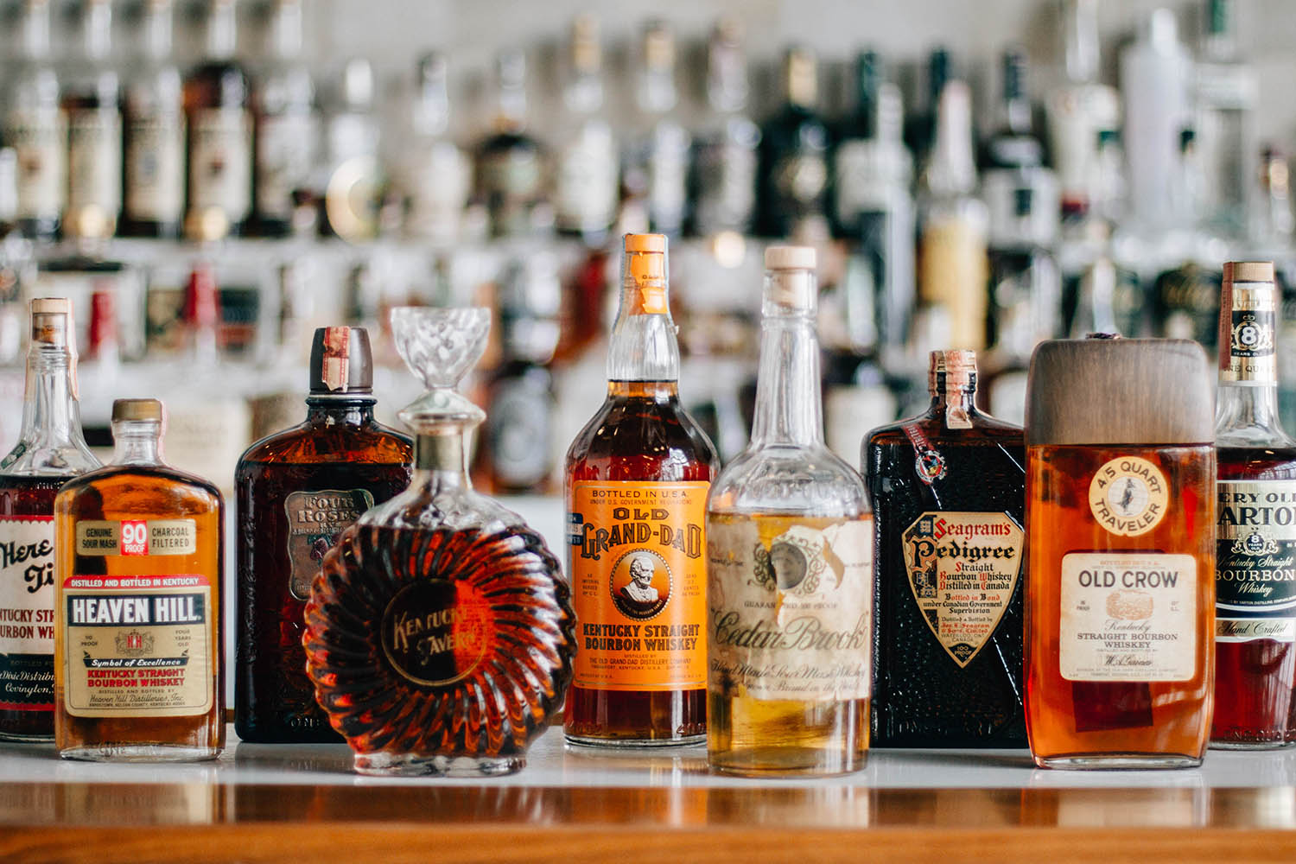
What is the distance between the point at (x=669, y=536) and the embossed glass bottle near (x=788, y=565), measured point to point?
0.12 metres

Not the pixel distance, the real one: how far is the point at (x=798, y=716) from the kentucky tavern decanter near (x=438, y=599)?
0.22 metres

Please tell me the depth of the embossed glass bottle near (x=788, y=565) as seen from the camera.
1.29 metres

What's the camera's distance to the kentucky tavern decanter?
1.28 metres

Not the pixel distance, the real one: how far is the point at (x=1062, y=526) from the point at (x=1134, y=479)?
0.05 metres

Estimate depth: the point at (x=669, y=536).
1.38 metres

